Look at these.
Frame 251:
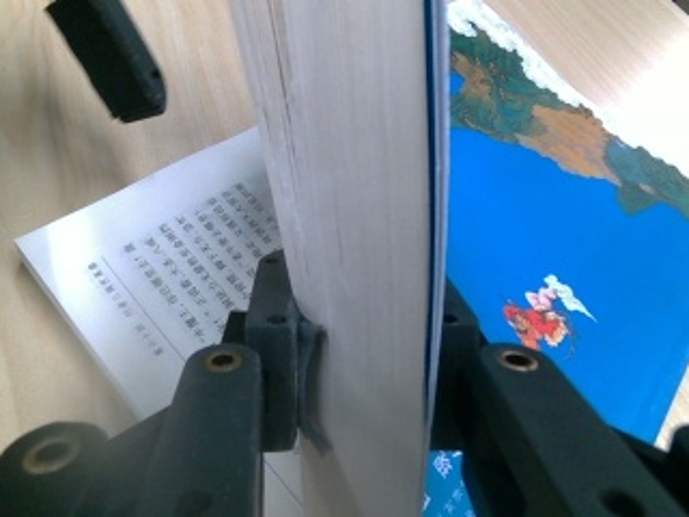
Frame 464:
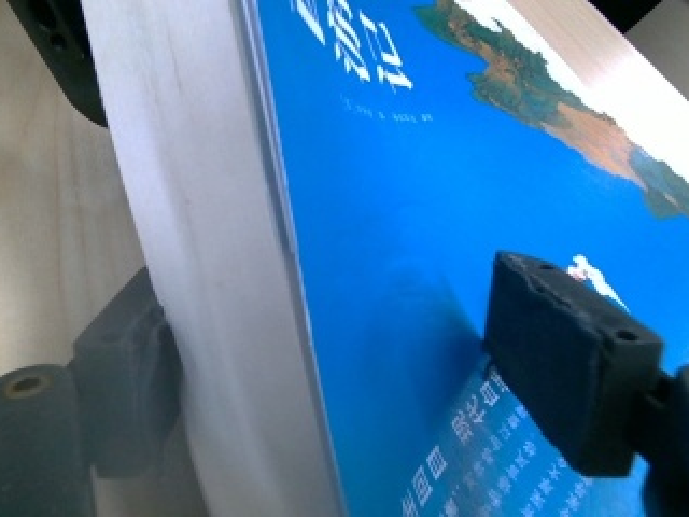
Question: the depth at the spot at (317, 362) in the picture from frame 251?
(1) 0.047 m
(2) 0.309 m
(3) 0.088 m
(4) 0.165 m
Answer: (3) 0.088 m

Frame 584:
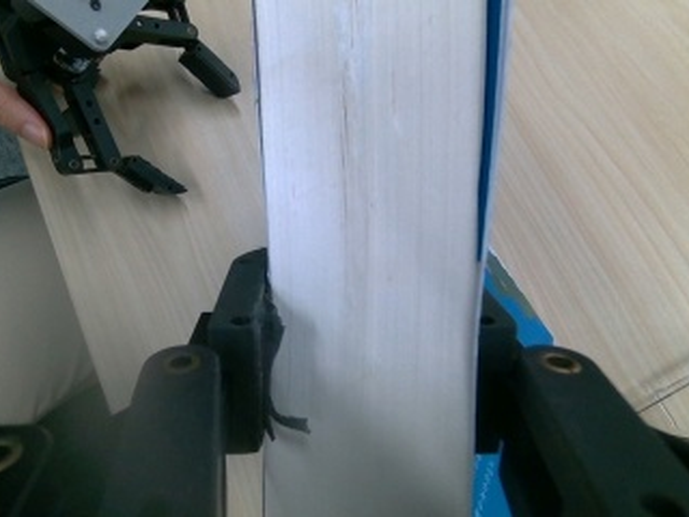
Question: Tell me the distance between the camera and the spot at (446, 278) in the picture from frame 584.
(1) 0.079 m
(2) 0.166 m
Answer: (1) 0.079 m

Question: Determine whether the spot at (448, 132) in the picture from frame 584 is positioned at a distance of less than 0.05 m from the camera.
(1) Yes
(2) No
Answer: (2) No

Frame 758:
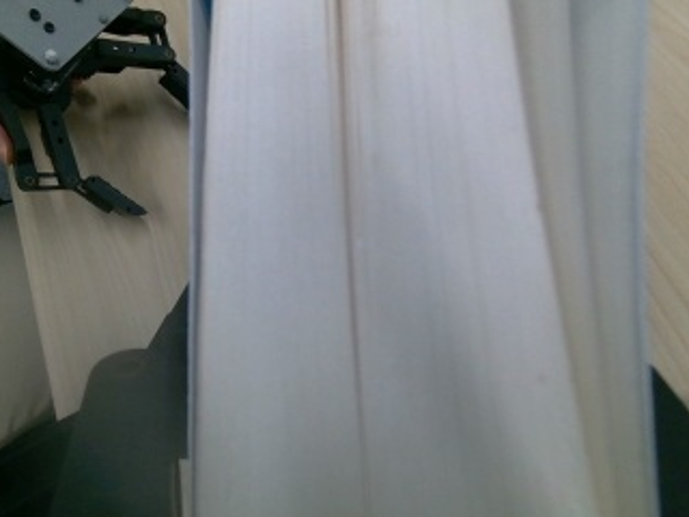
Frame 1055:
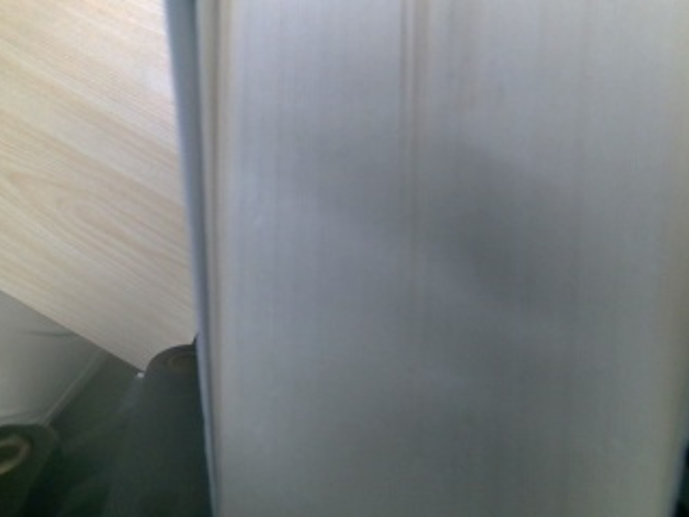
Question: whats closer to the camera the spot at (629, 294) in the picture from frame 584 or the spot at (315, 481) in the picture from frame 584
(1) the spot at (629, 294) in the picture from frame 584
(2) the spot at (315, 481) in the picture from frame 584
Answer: (2) the spot at (315, 481) in the picture from frame 584

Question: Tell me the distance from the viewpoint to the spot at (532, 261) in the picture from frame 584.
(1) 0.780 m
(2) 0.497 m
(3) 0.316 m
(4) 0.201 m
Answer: (3) 0.316 m

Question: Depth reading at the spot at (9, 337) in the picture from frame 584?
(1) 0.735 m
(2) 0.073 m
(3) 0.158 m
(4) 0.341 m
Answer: (4) 0.341 m

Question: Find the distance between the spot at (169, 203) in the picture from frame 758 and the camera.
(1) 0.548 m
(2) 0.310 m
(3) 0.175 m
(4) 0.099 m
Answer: (2) 0.310 m

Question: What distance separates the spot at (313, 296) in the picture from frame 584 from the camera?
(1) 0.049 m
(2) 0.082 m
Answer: (2) 0.082 m

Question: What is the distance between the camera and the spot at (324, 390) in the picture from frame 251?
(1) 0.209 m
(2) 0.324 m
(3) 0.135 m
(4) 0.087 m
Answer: (4) 0.087 m

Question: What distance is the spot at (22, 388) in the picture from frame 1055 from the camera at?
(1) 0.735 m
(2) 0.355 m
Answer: (2) 0.355 m

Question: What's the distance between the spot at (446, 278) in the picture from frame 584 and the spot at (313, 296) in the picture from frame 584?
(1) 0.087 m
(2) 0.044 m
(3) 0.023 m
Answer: (3) 0.023 m

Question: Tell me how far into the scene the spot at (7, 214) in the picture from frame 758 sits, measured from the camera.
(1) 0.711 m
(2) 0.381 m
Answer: (2) 0.381 m

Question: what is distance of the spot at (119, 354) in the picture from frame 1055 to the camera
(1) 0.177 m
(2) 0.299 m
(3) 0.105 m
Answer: (2) 0.299 m

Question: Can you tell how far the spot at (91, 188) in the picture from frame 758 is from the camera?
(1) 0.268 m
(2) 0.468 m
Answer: (1) 0.268 m

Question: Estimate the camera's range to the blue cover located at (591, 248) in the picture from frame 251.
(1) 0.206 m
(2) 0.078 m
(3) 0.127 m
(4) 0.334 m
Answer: (1) 0.206 m

